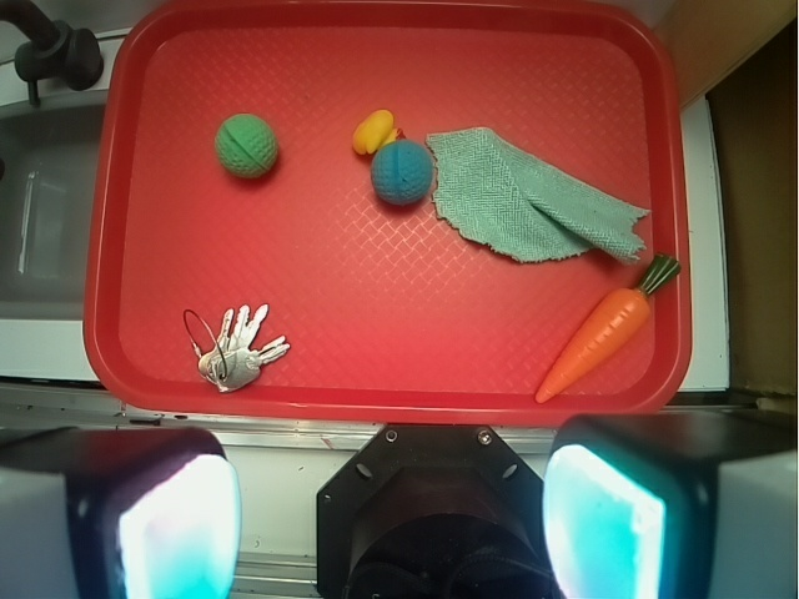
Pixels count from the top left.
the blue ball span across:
4 cm
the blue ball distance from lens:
26 cm
